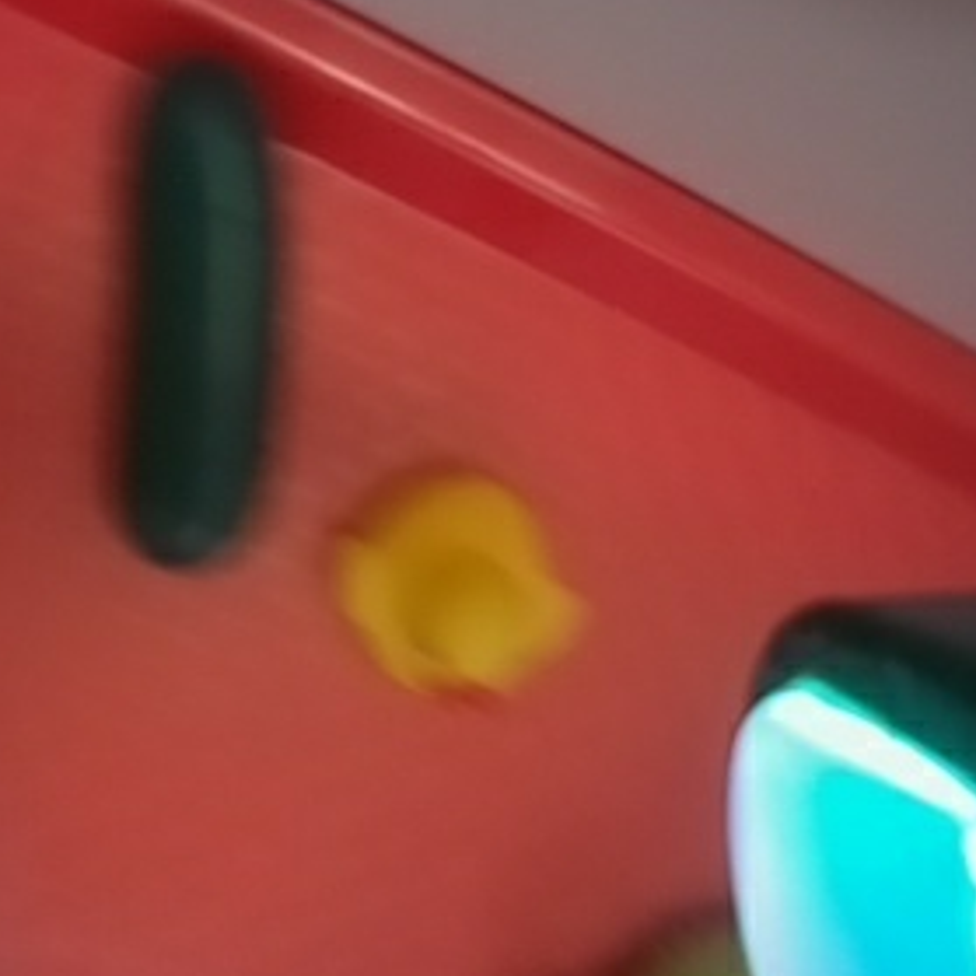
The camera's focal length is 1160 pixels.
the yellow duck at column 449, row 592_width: 1.3 inches.
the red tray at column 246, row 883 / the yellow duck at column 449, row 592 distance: 2.3 inches.
